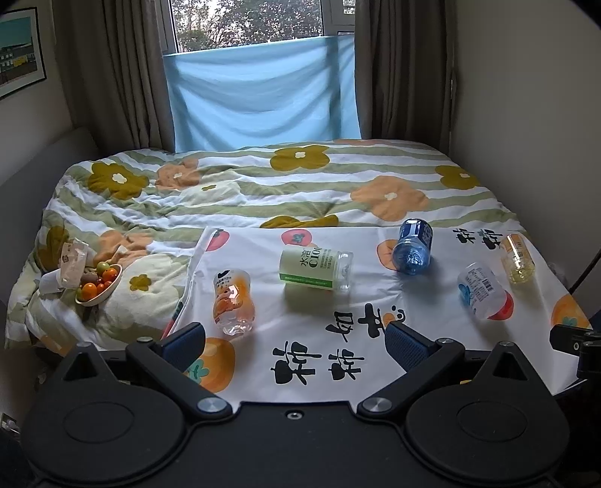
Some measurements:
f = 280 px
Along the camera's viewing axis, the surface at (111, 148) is 1.345 metres out.
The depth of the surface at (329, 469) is 0.042 metres.
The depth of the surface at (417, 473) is 0.038 metres.
